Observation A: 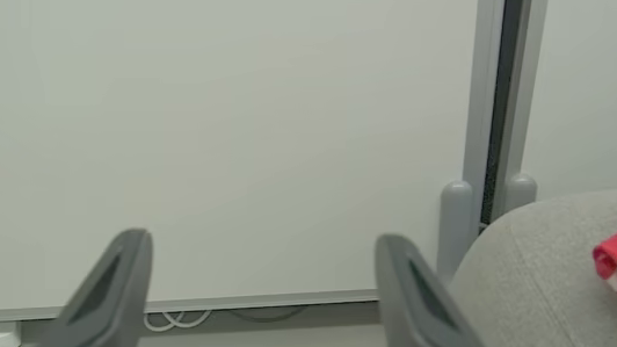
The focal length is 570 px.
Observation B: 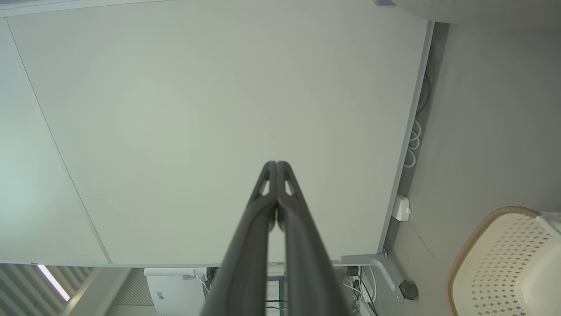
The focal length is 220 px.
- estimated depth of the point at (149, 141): 68.5 cm.
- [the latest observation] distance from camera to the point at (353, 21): 55.8 cm.
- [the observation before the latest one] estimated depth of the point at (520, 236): 44.7 cm.
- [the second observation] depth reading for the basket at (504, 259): 38.4 cm.
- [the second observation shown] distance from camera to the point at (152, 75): 60.1 cm.
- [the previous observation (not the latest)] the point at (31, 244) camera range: 75.0 cm.
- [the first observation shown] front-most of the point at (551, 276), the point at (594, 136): The point at (551, 276).
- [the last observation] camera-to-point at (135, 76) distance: 59.9 cm.
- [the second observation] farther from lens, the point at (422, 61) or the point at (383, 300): The point at (383, 300).
